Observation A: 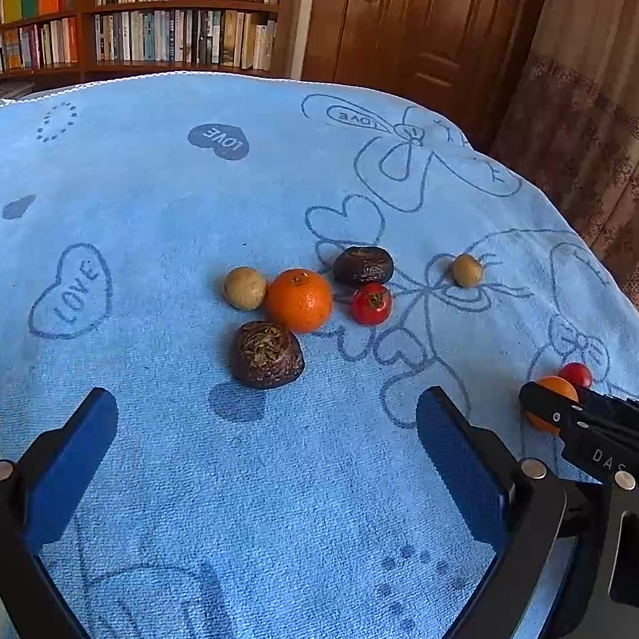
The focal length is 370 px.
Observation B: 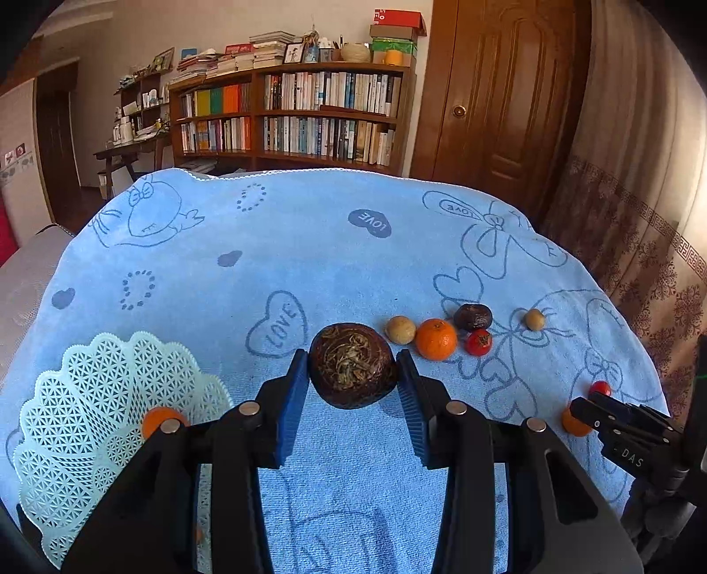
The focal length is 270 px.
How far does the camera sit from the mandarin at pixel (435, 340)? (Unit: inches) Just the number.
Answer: 8.9
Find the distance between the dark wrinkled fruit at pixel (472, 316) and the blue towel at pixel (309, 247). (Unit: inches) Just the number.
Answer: 8.4
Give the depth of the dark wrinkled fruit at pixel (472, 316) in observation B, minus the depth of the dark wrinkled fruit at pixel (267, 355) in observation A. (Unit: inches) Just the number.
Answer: 2.4
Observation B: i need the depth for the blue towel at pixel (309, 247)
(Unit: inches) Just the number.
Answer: 13.5
